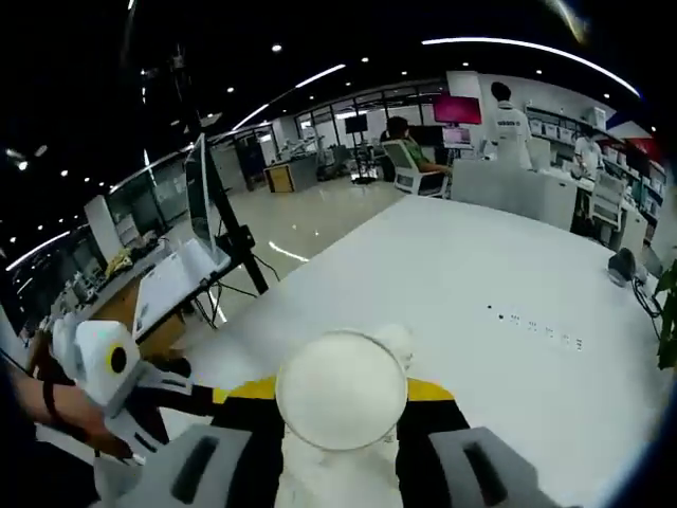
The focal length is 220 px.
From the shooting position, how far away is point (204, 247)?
0.437 meters

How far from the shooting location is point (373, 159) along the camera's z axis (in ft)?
13.877

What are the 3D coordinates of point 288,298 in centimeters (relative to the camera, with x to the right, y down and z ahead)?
(-12.3, 6.6, 51.2)

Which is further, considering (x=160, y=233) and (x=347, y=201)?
(x=160, y=233)

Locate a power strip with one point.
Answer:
(534, 326)

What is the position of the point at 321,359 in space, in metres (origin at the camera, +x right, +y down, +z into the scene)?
(-0.008, 0.036, 0.085)

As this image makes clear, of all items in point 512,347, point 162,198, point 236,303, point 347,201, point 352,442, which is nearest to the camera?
point 352,442

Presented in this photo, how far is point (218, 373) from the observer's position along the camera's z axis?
358mm

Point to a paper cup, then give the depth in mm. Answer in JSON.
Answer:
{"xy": [341, 402], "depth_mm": 74}

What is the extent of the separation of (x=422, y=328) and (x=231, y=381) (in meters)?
0.365

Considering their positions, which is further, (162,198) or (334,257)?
(162,198)

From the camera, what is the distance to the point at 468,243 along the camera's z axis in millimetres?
558

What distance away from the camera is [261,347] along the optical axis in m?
0.401

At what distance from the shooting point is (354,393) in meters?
0.076

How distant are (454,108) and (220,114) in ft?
15.009

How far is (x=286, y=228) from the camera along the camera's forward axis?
2.848m

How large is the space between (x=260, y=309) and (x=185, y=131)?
219.48 inches

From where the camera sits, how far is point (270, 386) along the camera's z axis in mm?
91

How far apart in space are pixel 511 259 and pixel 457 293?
22.9 cm

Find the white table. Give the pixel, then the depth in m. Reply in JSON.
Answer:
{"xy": [465, 286], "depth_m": 0.427}
